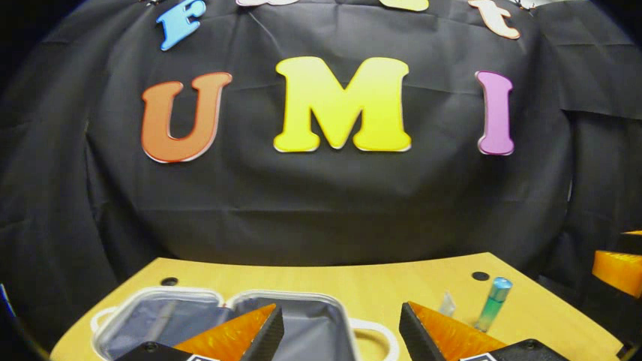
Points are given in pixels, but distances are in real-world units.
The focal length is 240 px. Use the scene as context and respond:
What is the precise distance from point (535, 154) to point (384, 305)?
2.509 feet

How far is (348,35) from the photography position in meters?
0.56

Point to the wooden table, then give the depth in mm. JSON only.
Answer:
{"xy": [393, 285], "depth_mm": 482}

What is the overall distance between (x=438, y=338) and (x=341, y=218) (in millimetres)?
551

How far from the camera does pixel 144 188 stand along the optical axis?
601 millimetres

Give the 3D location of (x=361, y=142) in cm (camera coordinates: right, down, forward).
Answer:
(10.1, -11.1, 59.9)

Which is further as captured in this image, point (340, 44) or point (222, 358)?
point (340, 44)

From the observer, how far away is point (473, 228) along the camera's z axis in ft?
1.99

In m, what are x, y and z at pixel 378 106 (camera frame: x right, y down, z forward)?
(0.145, -0.223, 0.587)

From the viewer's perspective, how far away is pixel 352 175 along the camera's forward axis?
60.3cm

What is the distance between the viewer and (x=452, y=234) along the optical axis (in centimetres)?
61.1

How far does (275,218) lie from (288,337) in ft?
1.20

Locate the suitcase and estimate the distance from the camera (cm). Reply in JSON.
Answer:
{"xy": [288, 353], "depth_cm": 27.2}

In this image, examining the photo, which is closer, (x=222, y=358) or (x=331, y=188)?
(x=222, y=358)

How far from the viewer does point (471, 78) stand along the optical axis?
0.56 m

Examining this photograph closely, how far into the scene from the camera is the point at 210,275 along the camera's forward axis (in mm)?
534

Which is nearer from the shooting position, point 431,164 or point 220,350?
point 220,350

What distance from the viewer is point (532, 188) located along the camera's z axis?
59.2 centimetres

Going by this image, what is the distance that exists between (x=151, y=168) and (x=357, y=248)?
2.245ft
